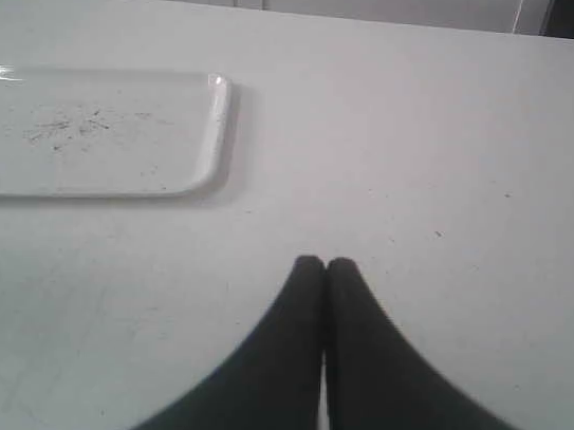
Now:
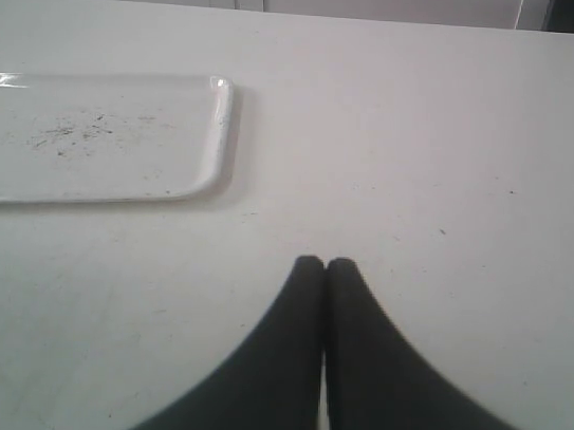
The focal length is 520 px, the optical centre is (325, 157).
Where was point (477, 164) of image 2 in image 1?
[474, 167]
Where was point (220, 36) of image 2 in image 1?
[219, 33]
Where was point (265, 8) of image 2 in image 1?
[264, 6]
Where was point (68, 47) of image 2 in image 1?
[65, 40]
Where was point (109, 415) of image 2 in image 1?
[101, 412]
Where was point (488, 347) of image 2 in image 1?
[482, 350]
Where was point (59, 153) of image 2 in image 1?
[55, 148]
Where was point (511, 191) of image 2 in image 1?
[507, 195]
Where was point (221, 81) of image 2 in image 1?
[219, 79]
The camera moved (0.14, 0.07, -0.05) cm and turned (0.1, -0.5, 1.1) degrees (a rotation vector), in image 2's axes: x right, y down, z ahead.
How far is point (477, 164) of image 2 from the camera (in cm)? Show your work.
Match in image 1: (474, 167)
Lens distortion: small
Without the rotation = (474, 167) rotated by (-0.1, 0.5, -1.1) degrees = (479, 165)
Disparity in x = 479 - 477 = 2 px, too small to triangulate
Depth by eye: about 43.5 cm
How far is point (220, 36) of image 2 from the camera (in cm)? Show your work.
Match in image 1: (219, 33)
Lens distortion: small
Without the rotation = (219, 33) rotated by (-0.1, 0.5, -1.1) degrees = (221, 36)
Disparity in x = 221 - 220 = 1 px, too small to triangulate
Depth by eye: about 64.1 cm
